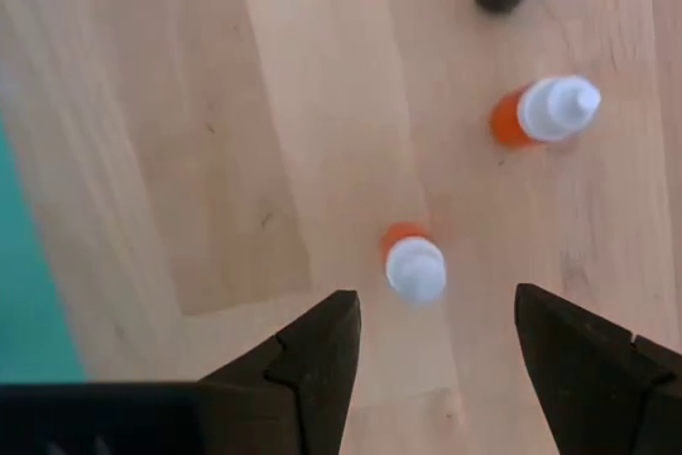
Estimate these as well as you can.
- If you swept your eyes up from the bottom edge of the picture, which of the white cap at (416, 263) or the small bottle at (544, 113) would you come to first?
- the white cap
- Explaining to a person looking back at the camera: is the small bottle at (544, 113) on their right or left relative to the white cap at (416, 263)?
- left
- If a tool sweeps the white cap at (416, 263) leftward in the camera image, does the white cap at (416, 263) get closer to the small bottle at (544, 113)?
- no
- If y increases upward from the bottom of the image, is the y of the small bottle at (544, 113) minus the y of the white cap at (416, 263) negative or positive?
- positive
